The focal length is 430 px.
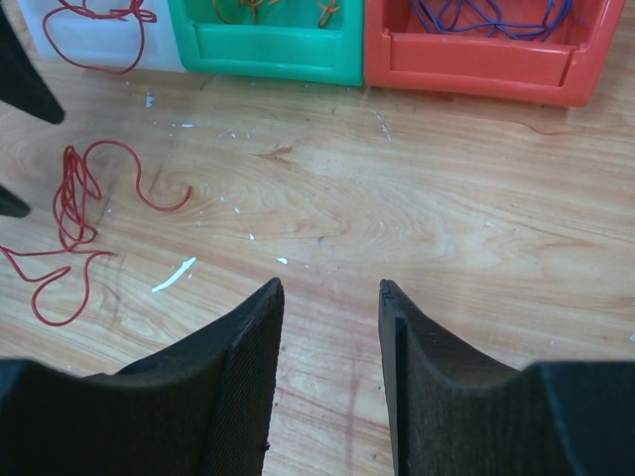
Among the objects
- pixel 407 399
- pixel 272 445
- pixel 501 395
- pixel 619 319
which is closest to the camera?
pixel 501 395

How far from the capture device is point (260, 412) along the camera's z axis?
10.8 centimetres

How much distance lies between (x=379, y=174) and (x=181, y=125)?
148 millimetres

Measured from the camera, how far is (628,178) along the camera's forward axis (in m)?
0.22

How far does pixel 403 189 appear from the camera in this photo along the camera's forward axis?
24.9 centimetres

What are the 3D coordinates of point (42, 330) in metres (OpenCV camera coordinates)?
(-0.179, 0.060, 0.290)

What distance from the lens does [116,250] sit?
292mm

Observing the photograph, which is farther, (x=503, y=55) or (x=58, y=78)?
(x=58, y=78)

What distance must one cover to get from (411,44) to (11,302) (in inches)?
12.07

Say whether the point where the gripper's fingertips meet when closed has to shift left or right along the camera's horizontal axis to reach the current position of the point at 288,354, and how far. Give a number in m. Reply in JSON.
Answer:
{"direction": "left", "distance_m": 0.021}

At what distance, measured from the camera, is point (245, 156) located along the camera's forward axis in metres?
0.28

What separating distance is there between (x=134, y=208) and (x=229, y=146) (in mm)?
77

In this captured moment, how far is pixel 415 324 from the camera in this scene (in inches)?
3.90

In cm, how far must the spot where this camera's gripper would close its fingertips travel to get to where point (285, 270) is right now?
10.9

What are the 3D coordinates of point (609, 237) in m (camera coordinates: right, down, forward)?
(0.153, 0.000, 0.211)

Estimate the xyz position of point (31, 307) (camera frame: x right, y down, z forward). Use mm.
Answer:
(-190, 47, 297)

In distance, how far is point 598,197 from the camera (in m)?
0.22

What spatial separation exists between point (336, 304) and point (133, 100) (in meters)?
0.22

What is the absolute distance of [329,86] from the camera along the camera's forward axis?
28.3 centimetres

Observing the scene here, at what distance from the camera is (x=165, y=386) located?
0.06 m

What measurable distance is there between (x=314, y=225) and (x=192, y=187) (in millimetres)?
90

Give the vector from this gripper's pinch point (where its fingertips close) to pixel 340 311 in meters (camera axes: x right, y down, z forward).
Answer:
(0.008, 0.023, 0.090)

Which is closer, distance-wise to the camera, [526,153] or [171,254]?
[526,153]

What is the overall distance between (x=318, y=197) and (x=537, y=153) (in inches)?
5.10

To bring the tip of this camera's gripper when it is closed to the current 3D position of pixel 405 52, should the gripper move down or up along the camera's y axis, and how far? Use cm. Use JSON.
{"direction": "up", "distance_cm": 11.9}

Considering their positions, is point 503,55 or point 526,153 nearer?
point 503,55

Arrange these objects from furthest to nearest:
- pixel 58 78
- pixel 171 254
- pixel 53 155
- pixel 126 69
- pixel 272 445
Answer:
pixel 58 78
pixel 53 155
pixel 126 69
pixel 171 254
pixel 272 445
